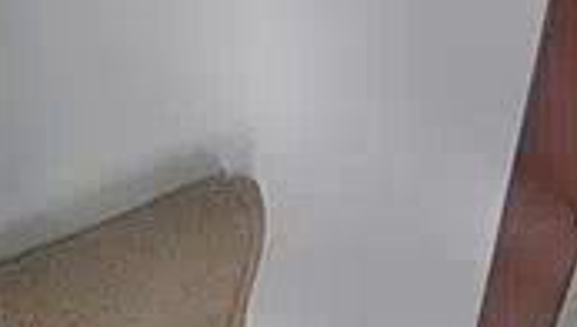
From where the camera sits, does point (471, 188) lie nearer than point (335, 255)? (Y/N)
N
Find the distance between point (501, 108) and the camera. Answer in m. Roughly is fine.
0.51
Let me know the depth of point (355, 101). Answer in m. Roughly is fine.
0.39
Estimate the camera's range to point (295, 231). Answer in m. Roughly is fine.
0.42
